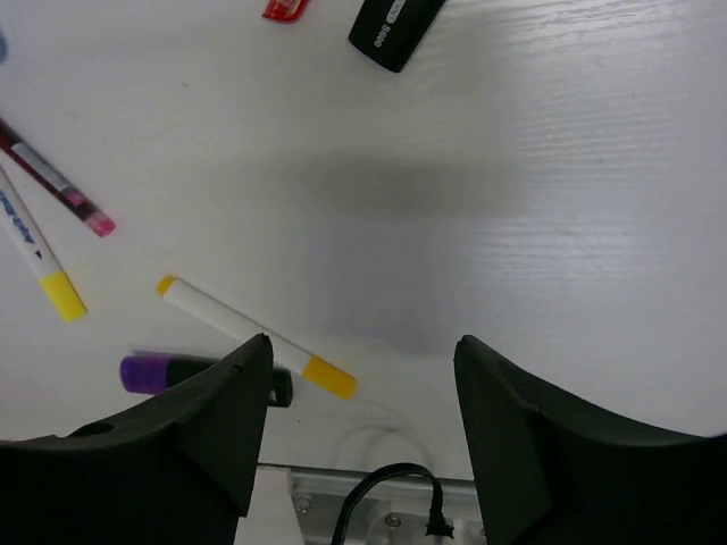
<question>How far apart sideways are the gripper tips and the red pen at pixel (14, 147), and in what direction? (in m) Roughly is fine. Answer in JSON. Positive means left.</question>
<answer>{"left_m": 0.18}</answer>
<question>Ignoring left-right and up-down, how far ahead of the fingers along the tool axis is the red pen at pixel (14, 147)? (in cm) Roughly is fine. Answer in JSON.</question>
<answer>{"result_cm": 12}</answer>
